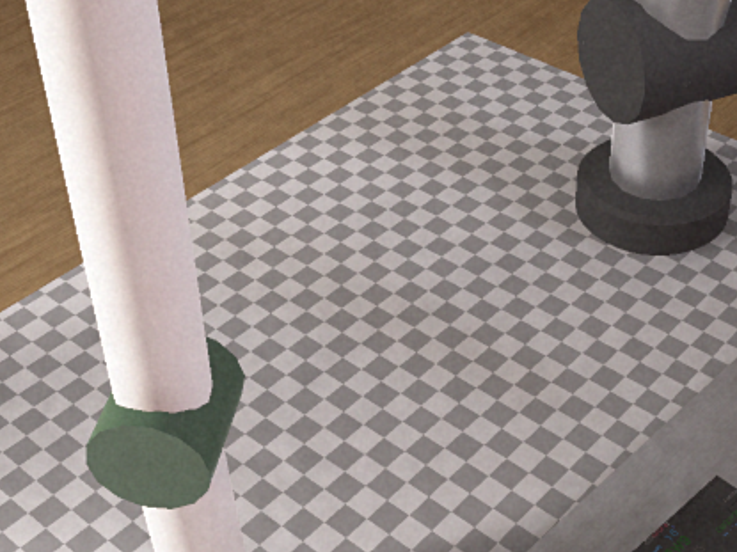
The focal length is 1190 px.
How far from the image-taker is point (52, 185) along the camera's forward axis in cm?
236.3

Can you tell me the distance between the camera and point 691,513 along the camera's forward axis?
63.4 cm

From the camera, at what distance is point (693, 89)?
0.769m

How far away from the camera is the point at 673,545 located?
2.032 feet

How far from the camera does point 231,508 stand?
557 millimetres

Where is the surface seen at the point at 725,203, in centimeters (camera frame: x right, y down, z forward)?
(25.6, -5.2, 83.7)

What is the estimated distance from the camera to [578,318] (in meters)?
0.801

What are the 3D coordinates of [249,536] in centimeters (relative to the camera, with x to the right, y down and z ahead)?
(-6.6, 14.6, 68.3)

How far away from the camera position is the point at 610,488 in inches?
27.00

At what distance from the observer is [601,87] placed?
2.640 feet

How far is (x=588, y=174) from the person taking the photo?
86.6 cm

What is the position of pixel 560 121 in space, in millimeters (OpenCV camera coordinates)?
(160, -129, 984)
